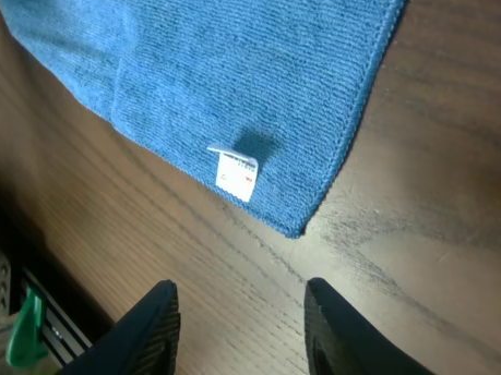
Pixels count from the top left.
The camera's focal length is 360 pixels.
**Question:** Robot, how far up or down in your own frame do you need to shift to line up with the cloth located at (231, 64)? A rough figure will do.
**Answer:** Target offset 2 inches up.

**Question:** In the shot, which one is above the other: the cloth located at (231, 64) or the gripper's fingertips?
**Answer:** In the shot, the cloth located at (231, 64) is above the gripper's fingertips.

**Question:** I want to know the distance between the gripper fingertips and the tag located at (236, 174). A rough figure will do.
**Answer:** The fingertips are 3 inches from the tag located at (236, 174).

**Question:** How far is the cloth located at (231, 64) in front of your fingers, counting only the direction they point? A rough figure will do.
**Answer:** Still 4 inches.

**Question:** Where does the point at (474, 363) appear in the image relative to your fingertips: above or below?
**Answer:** The point at (474, 363) appears below the fingertips in the image.

